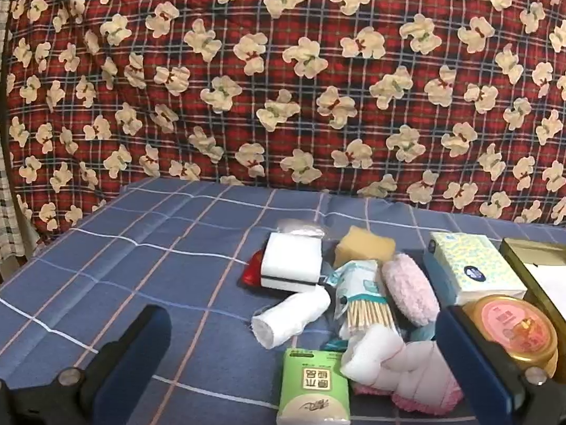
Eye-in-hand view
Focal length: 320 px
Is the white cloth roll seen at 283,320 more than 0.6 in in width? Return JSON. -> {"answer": true}
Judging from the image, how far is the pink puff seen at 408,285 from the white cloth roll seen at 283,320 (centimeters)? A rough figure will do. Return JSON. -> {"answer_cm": 12}
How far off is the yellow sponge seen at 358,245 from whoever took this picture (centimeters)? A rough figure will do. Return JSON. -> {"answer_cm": 37}
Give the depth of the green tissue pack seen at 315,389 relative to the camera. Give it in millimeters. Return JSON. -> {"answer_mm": 201}
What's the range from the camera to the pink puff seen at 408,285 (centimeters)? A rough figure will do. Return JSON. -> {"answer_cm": 28}
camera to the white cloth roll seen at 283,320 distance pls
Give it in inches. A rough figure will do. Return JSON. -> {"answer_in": 10}
